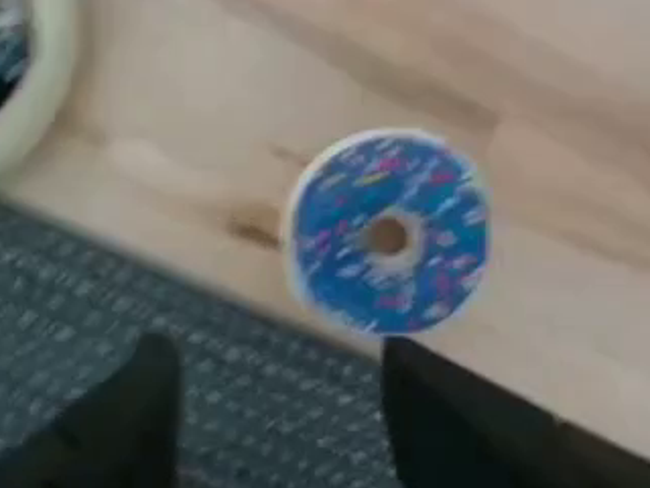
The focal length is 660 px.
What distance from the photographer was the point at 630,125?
6.92 inches

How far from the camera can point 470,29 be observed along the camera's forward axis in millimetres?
166

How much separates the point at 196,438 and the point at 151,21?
10.8cm

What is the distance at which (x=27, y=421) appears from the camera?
16.6 cm

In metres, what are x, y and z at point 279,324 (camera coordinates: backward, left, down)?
(-0.172, 0.013, 0.021)

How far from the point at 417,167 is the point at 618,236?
0.06 meters

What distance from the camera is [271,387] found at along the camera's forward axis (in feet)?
0.57

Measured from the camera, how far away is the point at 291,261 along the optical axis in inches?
6.14

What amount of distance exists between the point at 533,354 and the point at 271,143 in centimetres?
8.8

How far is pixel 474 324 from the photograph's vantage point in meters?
0.18

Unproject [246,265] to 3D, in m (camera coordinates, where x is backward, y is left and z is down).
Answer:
(-0.168, 0.021, 0.005)

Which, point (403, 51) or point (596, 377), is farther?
point (596, 377)

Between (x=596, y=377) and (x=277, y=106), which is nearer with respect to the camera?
(x=277, y=106)

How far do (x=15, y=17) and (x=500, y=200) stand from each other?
0.12 m

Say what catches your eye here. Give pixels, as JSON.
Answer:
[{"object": "small blue-iced ring donut", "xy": [391, 230]}]

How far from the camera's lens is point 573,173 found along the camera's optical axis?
0.18m

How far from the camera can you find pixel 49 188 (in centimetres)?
15.8
